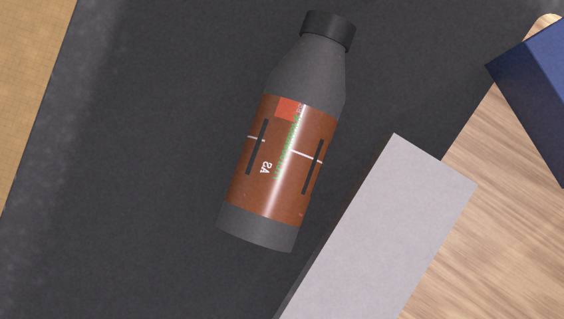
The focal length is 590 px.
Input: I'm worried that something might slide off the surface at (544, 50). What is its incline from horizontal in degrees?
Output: 0
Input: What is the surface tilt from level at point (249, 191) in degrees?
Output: 26
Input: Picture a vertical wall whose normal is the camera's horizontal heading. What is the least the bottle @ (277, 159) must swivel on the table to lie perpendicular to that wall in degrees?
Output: 21
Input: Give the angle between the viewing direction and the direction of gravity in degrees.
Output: 2
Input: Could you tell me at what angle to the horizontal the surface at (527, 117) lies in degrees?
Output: 90
